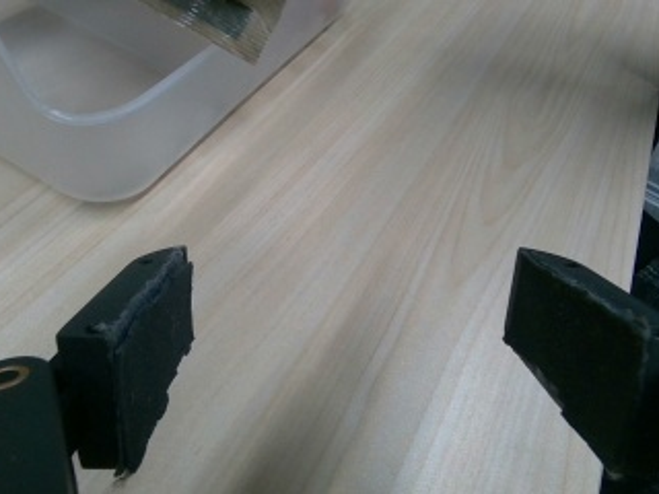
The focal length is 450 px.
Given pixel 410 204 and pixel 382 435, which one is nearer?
pixel 382 435

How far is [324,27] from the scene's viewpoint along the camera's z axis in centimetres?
26.3

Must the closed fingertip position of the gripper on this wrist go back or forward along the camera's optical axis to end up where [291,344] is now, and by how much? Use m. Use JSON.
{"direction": "forward", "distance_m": 0.041}

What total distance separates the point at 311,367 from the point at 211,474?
45 millimetres

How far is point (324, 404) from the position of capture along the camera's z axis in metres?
0.147

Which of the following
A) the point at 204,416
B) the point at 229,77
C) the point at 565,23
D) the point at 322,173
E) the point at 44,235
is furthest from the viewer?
the point at 565,23

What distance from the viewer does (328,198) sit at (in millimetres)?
195

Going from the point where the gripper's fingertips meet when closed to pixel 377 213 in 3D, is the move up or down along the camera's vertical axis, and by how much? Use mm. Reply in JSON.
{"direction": "up", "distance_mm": 22}

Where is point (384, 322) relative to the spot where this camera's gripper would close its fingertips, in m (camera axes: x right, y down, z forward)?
(0.015, 0.020, 0.054)

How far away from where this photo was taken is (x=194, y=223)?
17.4cm

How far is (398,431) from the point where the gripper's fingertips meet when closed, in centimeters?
6.5

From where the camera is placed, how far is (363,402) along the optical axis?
0.150 metres

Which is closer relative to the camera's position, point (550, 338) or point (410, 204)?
point (550, 338)

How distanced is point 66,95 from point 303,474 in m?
0.185

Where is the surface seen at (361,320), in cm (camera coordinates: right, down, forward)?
(1.2, 2.7, 16.6)

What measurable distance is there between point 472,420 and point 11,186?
0.190 meters

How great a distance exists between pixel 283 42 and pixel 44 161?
122 mm

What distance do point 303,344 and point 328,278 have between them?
29 mm

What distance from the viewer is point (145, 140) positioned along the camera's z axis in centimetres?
14.7

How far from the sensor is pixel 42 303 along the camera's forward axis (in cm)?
14.4

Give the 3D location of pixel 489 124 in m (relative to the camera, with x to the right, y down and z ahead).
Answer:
(0.087, -0.067, 0.248)

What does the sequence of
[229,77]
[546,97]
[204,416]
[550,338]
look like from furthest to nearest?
[546,97] → [229,77] → [204,416] → [550,338]

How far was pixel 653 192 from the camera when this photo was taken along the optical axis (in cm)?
146.8

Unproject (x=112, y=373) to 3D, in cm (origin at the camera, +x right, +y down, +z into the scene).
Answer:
(-3.0, 1.7, 6.0)

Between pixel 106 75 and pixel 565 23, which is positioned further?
pixel 565 23

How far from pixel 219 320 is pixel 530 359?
0.100 m

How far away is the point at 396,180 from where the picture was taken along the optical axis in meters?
0.210
